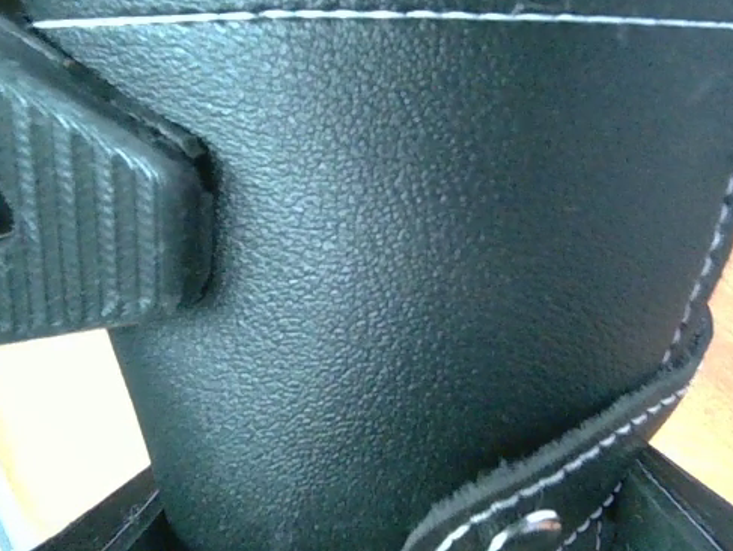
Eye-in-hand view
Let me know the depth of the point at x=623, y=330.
2.4 in.
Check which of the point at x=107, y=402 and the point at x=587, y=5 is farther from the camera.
The point at x=107, y=402.
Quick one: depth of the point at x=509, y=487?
2.4 in.
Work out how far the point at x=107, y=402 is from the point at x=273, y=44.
17.4 in.
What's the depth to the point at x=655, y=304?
2.4 in.
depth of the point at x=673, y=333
2.5 in.
